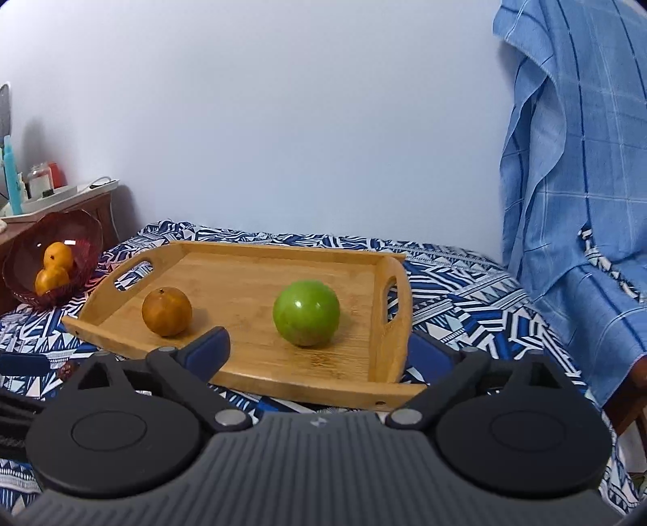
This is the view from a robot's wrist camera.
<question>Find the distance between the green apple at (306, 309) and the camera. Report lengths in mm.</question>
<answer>That's 246 mm.</answer>
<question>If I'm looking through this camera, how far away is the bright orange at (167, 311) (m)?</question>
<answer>The depth is 0.253 m.</answer>
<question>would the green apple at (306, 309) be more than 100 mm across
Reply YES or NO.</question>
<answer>NO</answer>
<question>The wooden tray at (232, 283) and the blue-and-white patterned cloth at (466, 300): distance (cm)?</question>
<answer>About 30.4 cm.</answer>
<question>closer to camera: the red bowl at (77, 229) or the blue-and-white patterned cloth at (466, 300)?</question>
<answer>It looks like the blue-and-white patterned cloth is nearer.</answer>
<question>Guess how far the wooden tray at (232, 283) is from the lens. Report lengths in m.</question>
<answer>Around 0.376 m.</answer>
